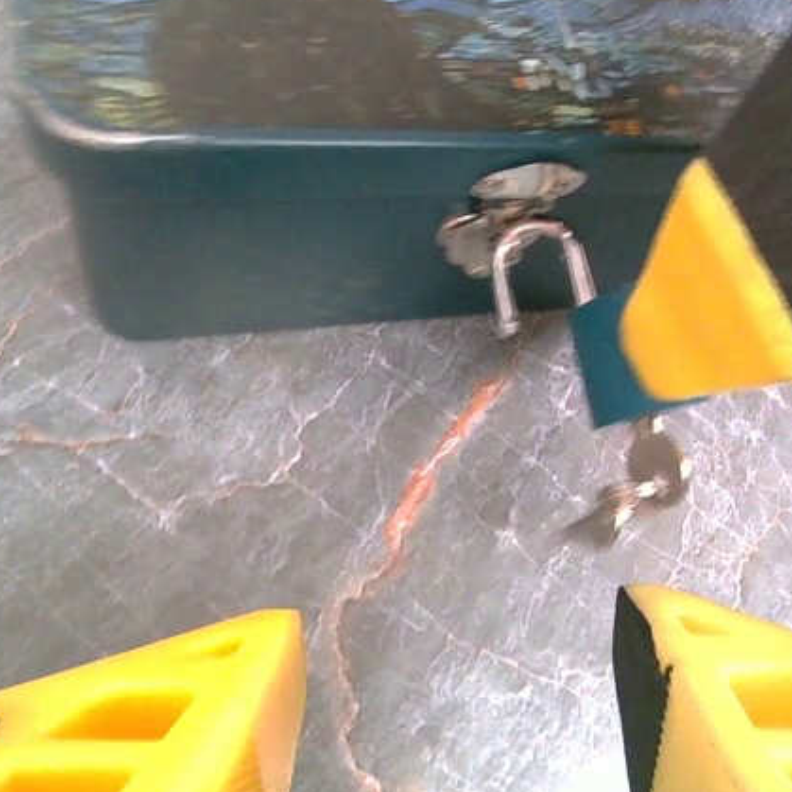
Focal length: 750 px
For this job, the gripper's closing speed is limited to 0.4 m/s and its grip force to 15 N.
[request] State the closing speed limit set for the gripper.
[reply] The gripper's closing speed limit is 0.4 m/s.
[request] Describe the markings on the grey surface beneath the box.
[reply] It has a marble-like pattern with thin white veins and rusty orange streaks.
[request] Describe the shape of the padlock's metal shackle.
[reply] An upside-down U
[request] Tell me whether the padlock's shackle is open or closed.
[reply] Open
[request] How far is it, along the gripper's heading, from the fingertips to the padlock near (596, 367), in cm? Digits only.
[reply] 5.8
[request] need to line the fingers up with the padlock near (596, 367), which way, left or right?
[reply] right
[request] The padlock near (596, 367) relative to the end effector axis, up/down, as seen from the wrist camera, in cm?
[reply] up by 0.7
